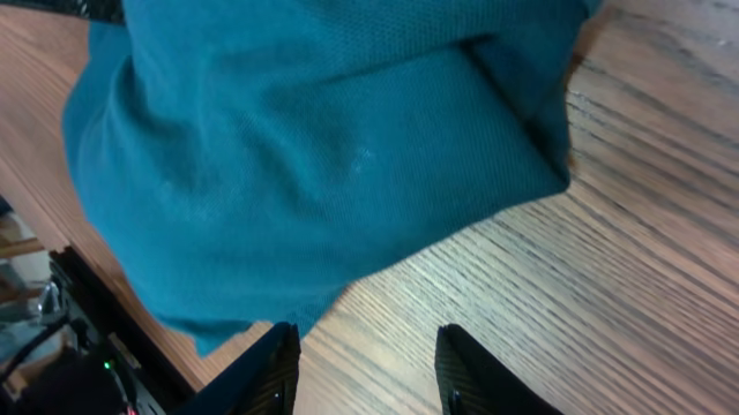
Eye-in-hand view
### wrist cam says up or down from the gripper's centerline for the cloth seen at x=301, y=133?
Up

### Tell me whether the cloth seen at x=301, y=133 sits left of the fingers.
Yep

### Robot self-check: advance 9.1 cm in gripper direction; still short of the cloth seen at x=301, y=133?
Nope

